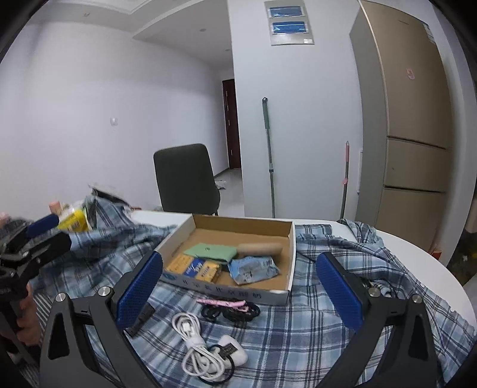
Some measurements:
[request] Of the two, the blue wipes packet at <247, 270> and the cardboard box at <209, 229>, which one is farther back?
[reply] the cardboard box
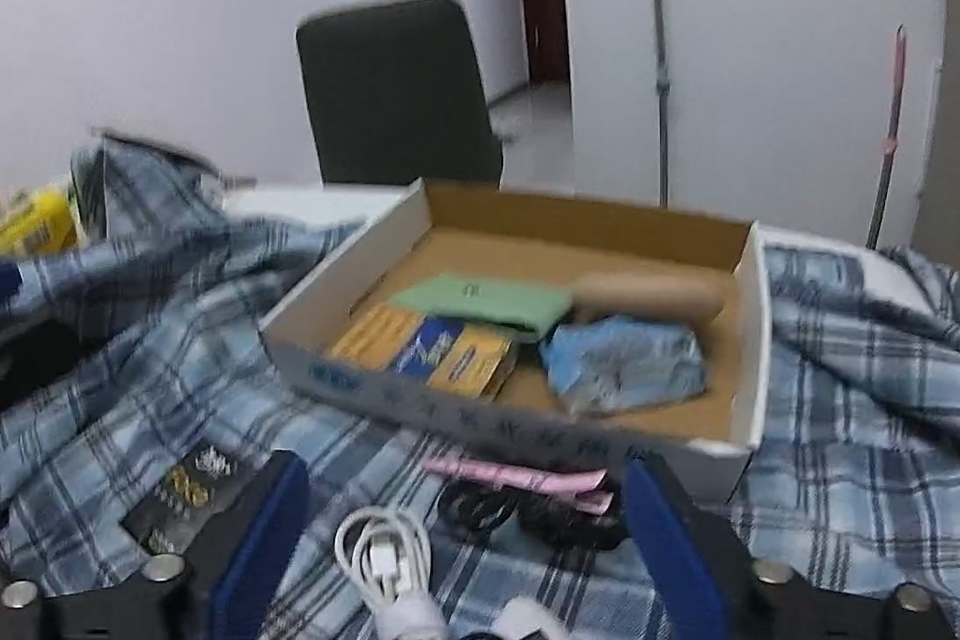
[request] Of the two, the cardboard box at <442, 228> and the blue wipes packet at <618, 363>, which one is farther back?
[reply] the cardboard box
